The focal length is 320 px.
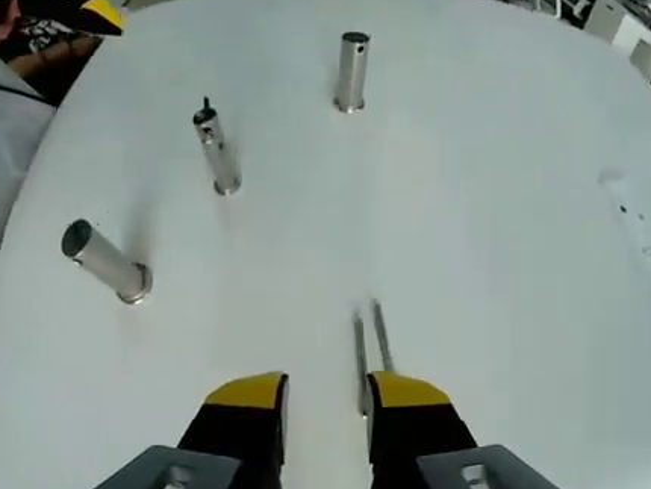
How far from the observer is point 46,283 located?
0.166m

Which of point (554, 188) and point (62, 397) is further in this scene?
point (554, 188)

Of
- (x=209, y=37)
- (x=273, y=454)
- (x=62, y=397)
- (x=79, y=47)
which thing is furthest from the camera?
(x=79, y=47)

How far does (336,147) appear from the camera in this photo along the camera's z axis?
0.224m

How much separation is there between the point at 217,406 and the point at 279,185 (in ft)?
0.499

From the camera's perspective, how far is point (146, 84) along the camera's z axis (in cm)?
26.1

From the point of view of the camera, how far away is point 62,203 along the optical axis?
19.6 cm

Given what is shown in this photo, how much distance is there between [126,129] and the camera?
23.1 centimetres

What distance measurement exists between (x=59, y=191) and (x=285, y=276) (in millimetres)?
212

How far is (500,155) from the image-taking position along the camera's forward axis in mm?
230

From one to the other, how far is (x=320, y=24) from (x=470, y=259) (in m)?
0.309

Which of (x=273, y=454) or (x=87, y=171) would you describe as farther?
(x=87, y=171)

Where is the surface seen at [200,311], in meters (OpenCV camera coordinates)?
(-0.070, 0.038, 0.168)

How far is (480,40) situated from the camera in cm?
32.7

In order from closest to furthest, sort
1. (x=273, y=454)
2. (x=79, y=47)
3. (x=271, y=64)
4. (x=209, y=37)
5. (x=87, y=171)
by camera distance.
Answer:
(x=273, y=454) < (x=87, y=171) < (x=271, y=64) < (x=209, y=37) < (x=79, y=47)

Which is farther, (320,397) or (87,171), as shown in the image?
(87,171)

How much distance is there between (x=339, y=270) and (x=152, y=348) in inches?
4.65

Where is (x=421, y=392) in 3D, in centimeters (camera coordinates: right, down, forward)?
(3.0, 4.5, 8.8)

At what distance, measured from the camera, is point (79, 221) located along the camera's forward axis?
11.8 centimetres

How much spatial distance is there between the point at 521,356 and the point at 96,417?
0.257 m

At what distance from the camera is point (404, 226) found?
0.197m

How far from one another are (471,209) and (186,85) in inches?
10.57

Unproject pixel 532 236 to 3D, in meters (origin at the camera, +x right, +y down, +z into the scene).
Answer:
(0.149, -0.004, 0.197)
